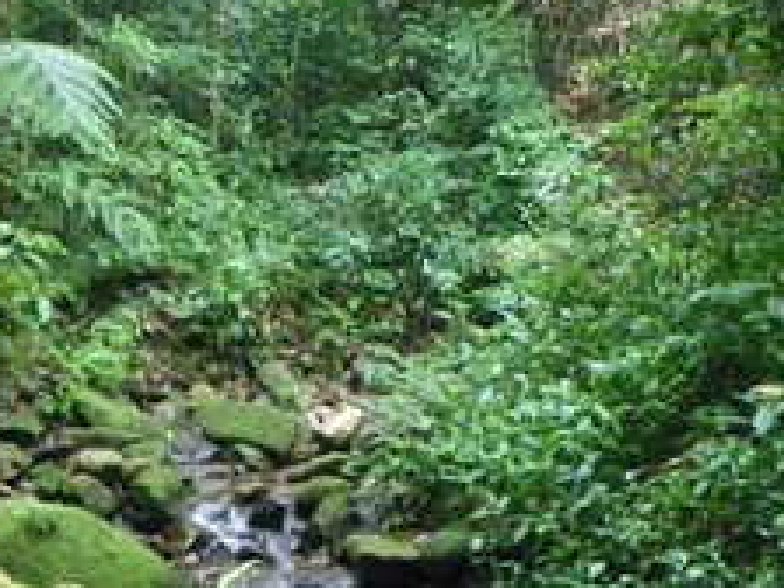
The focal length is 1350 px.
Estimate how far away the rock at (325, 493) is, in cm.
790.6
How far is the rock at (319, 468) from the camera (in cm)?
845.3
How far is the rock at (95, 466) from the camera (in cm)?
768.8
